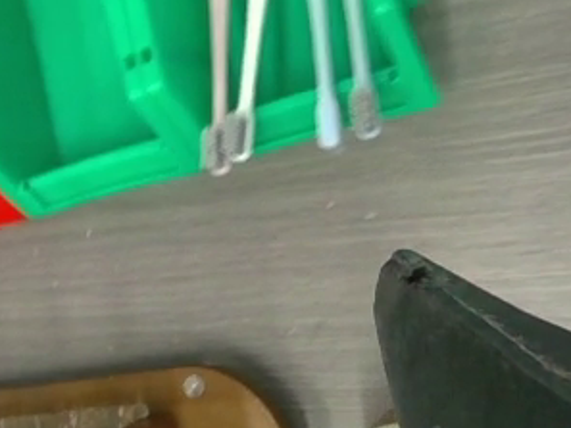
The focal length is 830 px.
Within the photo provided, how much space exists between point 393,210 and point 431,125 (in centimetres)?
4.6

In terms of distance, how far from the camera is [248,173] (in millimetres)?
457

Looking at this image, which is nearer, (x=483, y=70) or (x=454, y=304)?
(x=454, y=304)

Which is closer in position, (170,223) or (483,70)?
(483,70)

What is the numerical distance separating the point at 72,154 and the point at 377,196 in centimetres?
18.5

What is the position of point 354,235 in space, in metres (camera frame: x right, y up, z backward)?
(0.033, -0.010, -0.440)

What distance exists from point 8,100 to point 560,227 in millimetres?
295

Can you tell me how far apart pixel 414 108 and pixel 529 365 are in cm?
30.3

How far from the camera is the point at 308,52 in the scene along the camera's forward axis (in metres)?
0.44

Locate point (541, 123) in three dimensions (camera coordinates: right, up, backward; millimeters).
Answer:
(115, 42, -405)

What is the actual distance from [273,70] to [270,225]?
84 millimetres

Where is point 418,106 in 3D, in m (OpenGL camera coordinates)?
(0.058, 0.049, -0.391)

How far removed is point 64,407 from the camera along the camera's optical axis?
1.573ft

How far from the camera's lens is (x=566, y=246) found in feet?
1.33

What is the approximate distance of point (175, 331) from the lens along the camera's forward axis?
0.48 m

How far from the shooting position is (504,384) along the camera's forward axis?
0.10 metres

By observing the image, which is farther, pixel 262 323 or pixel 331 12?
pixel 262 323

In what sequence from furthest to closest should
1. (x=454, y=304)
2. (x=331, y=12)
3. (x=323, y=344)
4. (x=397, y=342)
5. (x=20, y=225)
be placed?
(x=20, y=225)
(x=323, y=344)
(x=331, y=12)
(x=397, y=342)
(x=454, y=304)

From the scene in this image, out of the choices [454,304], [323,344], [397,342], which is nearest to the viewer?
[454,304]

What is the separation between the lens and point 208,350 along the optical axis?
47.5cm

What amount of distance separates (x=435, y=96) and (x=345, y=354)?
0.14m

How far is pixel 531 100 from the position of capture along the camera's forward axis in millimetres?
405

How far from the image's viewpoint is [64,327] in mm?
509
